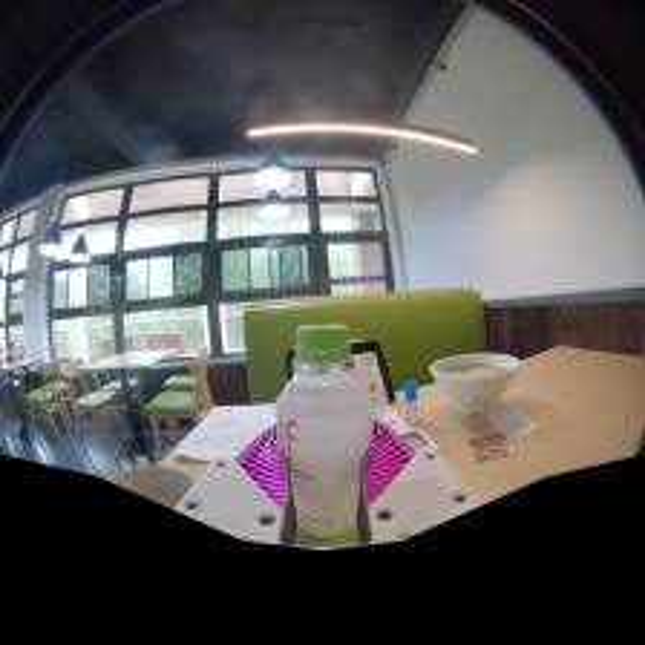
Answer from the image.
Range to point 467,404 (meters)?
0.457m

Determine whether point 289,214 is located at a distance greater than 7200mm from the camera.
No

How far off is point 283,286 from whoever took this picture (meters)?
2.968m

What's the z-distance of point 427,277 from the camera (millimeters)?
2418mm

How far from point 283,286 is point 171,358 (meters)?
1.663m

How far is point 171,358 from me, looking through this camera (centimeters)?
265.8cm

